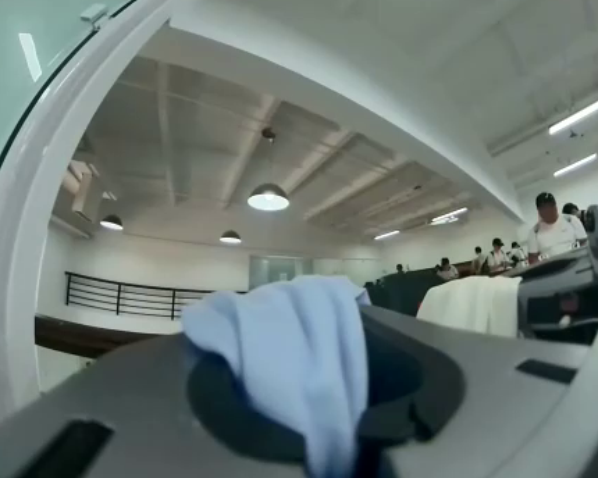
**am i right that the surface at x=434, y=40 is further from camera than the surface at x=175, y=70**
No

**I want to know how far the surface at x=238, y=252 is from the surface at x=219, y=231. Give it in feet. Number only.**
2.8

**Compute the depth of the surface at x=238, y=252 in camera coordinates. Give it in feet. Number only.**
20.8

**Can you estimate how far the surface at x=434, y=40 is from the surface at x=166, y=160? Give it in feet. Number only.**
15.6

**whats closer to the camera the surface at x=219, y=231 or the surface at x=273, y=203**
surface at x=273, y=203

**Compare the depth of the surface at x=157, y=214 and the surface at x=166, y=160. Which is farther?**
surface at x=157, y=214

